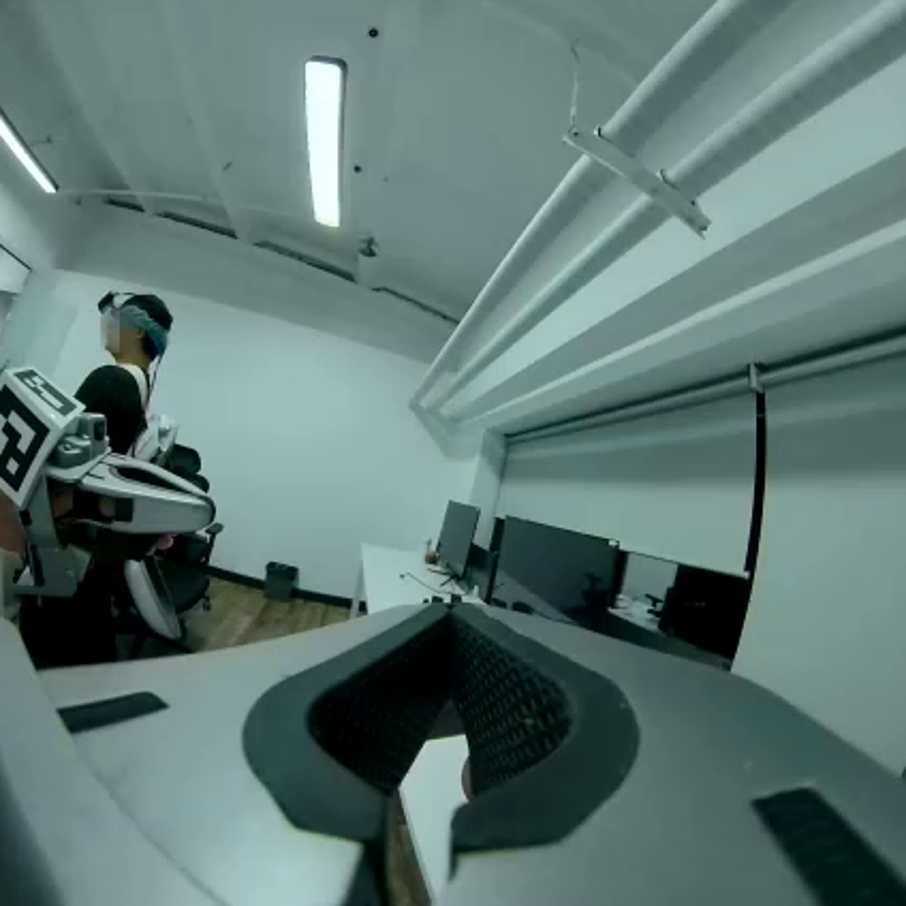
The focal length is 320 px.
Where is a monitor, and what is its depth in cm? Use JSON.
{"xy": [460, 520], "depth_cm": 190.5}
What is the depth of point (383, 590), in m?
1.443
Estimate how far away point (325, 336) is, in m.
3.114
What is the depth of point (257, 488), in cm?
275.8
